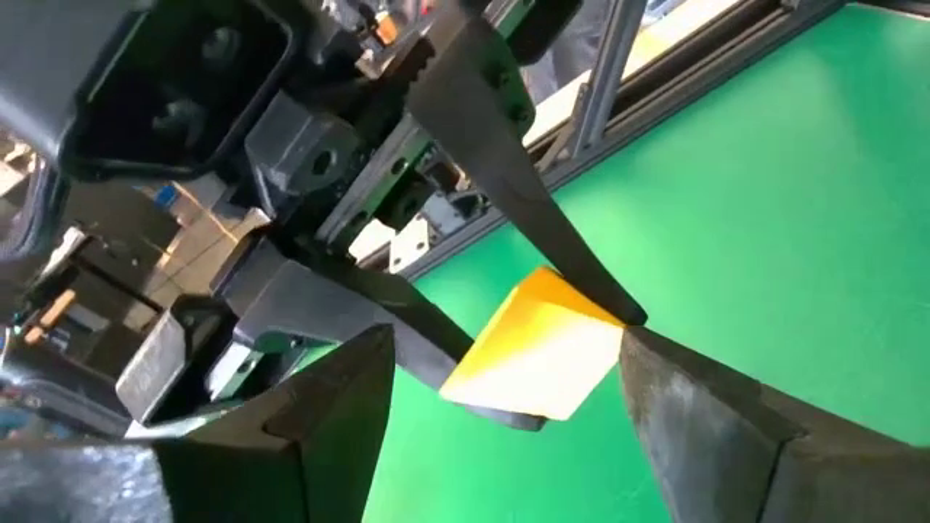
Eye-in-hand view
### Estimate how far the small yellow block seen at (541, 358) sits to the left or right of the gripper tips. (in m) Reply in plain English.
Something like 0.007 metres right.

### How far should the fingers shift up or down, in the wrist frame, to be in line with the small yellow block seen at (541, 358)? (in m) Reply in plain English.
It's 0.003 metres down.

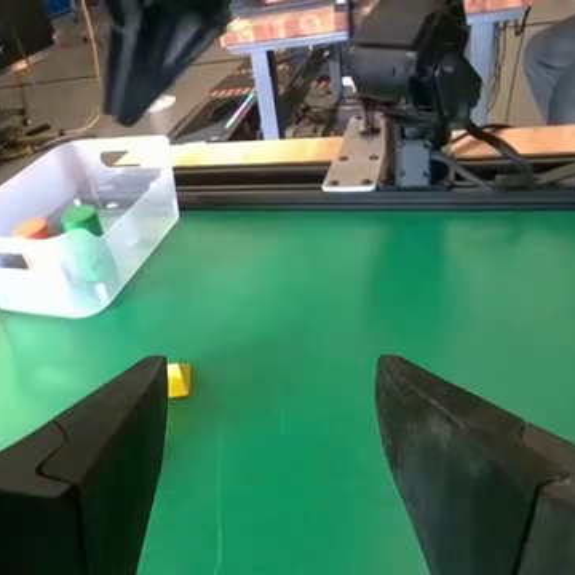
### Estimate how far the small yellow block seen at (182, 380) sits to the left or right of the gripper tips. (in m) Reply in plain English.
Something like 0.040 metres left.

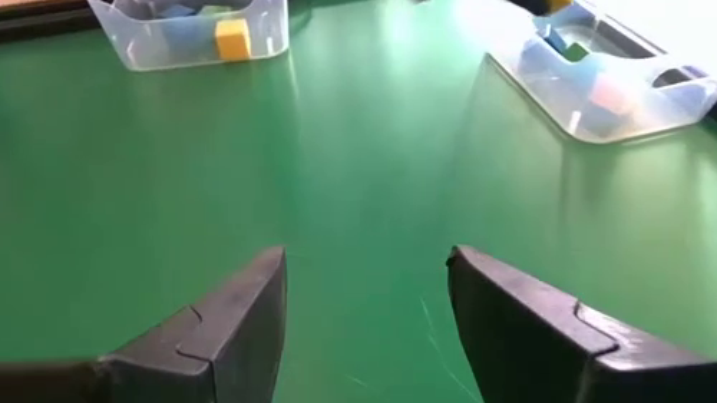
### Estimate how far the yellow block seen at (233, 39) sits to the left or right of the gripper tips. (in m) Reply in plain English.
Something like 0.116 metres left.

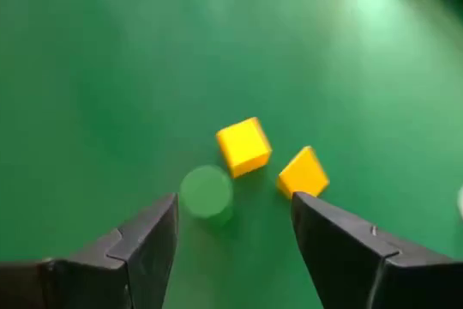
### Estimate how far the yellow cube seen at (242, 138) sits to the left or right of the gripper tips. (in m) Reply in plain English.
Something like 0.010 metres right.

